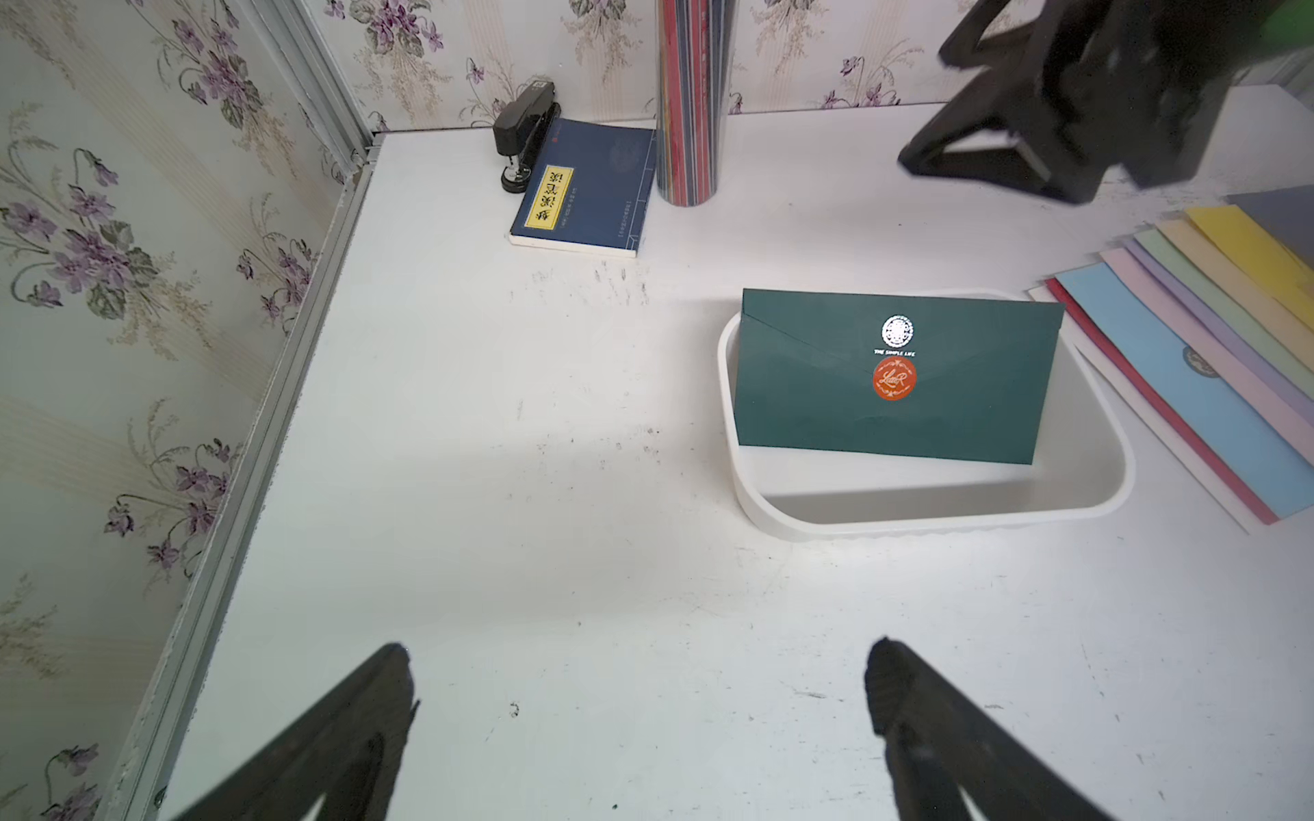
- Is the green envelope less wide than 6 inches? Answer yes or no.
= Yes
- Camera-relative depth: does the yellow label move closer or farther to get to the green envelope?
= closer
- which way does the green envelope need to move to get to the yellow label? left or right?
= left
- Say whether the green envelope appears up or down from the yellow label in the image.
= down
